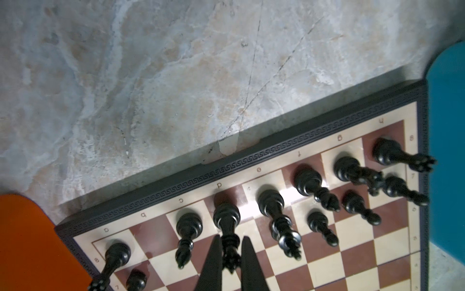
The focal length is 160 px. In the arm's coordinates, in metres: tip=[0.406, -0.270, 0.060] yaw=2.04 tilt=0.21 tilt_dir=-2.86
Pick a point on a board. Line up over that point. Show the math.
Board: at (378, 259)
Going straight down, the gripper lands at: (228, 244)
Gap right in the picture ≈ 0.141 m
Gap up in the picture ≈ -0.057 m
Picture right, in the arm's axes = (cos(yaw), sin(yaw)) = (cos(2.04), sin(2.04)) = (-0.452, 0.892)
Picture up, in the arm's axes = (-sin(yaw), cos(yaw)) = (-0.892, -0.452)
Move = gap right × picture right + gap up × picture up = 0.141 × (-0.452, 0.892) + (-0.057) × (-0.892, -0.452) = (-0.013, 0.152) m
Goal = tip + move = (0.406, -0.270) + (-0.013, 0.152) = (0.393, -0.118) m
Length of the move = √((-0.013)² + 0.152²) = 0.153 m
Already lined up (within 0.02 m)? 0.153 ≥ 0.02, so no
